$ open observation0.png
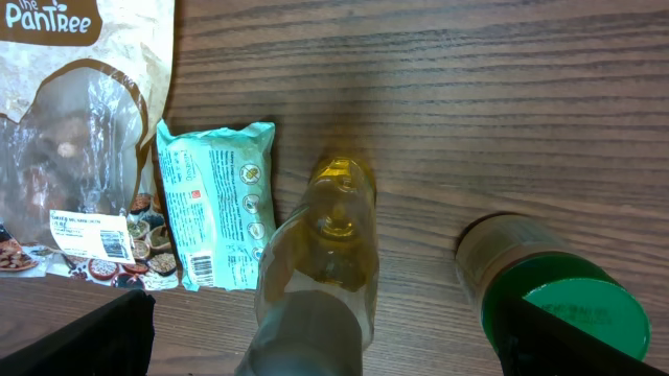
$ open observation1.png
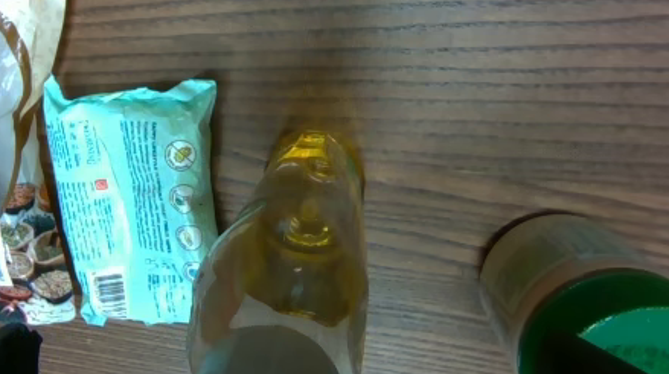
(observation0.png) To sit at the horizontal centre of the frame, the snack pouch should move right.
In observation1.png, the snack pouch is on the left.
